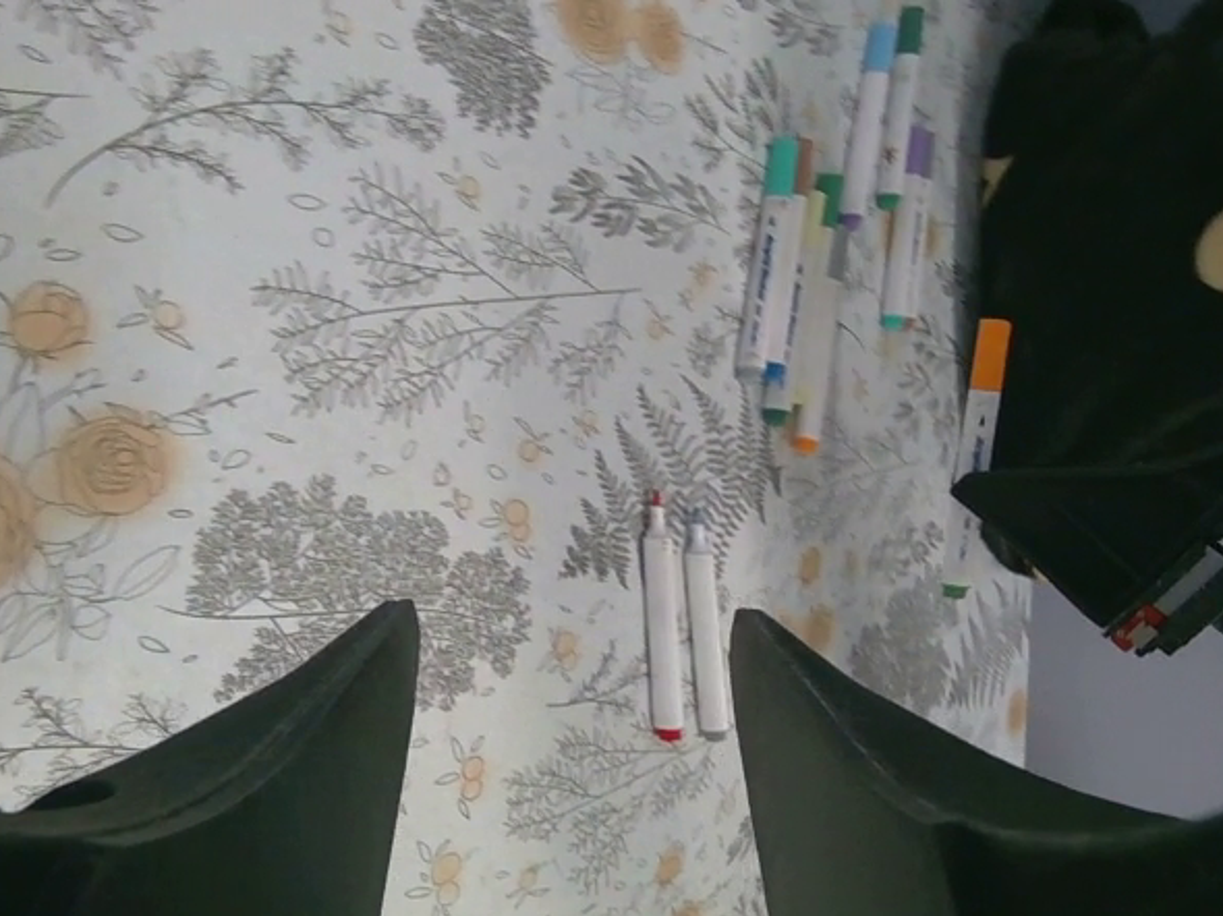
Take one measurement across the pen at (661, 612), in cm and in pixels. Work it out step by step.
Actual span ~ 11.0 cm
Edges: (656, 492), (667, 740)
Apparent span = sqrt((667 - 656)**2 + (740 - 492)**2) = 248 px
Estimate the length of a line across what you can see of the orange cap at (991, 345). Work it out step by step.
Actual span ~ 3.0 cm
Edges: (985, 388), (996, 320)
Apparent span = sqrt((996 - 985)**2 + (388 - 320)**2) = 69 px
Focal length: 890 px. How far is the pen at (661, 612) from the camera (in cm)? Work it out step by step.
Distance from the camera = focal length * actual span / apparent span = 890 * 11.0 / 248 = 39.5 cm
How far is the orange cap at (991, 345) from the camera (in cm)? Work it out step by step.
Distance from the camera = focal length * actual span / apparent span = 890 * 3.0 / 69 = 38.7 cm
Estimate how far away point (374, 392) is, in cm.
29.0
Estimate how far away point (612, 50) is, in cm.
35.7
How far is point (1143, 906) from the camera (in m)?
0.05
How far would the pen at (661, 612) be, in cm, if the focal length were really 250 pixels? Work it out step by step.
Distance from the camera = focal length * actual span / apparent span = 250 * 11.0 / 248 = 11.1 cm
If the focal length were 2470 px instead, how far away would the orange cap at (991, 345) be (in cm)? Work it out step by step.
Distance from the camera = focal length * actual span / apparent span = 2470 * 3.0 / 69 = 107.4 cm
